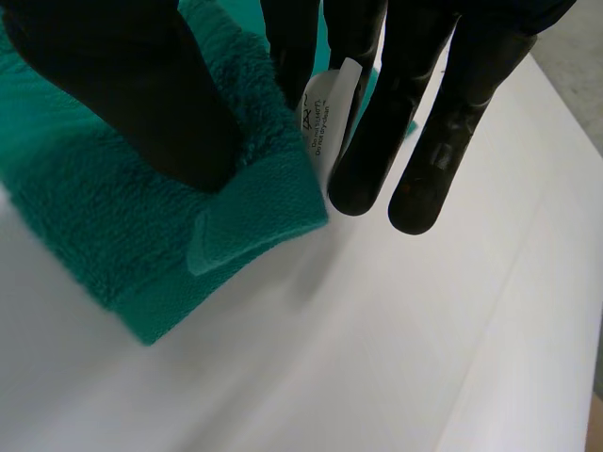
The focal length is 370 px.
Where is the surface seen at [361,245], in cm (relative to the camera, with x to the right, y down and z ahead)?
(3.6, 1.3, 21.4)

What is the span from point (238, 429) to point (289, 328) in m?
0.047

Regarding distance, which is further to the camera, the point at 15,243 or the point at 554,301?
the point at 554,301

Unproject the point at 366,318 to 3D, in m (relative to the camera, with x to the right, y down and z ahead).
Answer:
(0.037, 0.051, 0.198)

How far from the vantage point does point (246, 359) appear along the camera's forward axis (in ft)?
0.510

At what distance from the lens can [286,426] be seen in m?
0.155

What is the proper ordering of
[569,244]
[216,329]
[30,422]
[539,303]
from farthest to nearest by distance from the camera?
[569,244] → [539,303] → [216,329] → [30,422]

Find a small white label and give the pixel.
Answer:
(325,107)

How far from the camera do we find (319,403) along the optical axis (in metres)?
0.167

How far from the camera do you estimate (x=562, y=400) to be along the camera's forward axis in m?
0.280

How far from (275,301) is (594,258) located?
0.417 meters

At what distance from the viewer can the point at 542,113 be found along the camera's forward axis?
48.2cm

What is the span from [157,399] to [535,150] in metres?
0.454

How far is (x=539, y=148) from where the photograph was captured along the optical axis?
1.403 feet

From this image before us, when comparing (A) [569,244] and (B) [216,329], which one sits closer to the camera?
(B) [216,329]

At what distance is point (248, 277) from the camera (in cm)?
16.8

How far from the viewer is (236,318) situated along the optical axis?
15.9cm
